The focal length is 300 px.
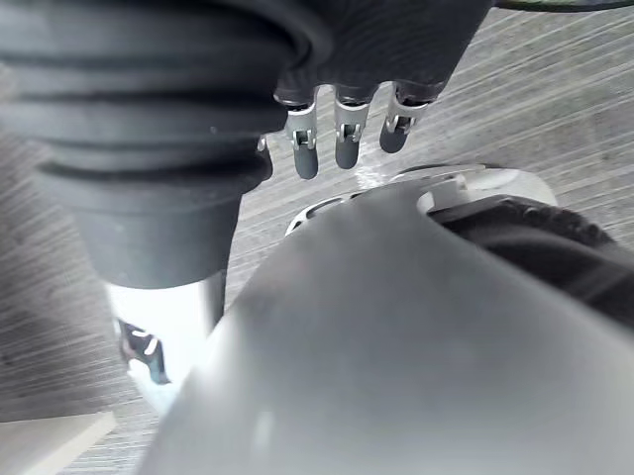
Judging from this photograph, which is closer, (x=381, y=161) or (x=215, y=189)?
(x=215, y=189)

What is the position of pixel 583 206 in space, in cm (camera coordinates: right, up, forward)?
(47.2, 7.3, 51.0)

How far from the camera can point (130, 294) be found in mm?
61

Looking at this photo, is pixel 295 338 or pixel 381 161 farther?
pixel 381 161

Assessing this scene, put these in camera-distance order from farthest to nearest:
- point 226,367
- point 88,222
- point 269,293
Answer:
point 269,293
point 226,367
point 88,222

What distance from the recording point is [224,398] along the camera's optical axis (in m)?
0.067

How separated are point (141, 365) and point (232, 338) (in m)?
0.026

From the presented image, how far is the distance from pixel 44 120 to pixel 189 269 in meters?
0.032

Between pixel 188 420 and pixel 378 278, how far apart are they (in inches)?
2.55

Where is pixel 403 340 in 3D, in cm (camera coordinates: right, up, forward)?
(2.5, -2.4, 7.8)

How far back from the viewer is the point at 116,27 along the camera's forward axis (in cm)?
3.6

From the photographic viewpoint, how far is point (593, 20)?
453mm

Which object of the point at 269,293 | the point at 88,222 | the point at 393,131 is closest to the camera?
the point at 88,222

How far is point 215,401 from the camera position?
0.066m

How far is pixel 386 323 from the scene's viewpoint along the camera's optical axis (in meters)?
0.083

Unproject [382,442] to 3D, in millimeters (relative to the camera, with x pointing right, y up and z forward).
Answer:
(13, -35, 54)

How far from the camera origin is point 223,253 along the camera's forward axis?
6.5 cm

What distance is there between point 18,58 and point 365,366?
0.254 ft

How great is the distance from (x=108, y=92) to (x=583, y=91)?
2.258 ft

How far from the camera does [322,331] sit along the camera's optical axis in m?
0.082

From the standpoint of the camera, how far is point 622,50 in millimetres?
451

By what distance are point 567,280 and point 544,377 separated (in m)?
0.049

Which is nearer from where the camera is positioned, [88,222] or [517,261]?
[88,222]
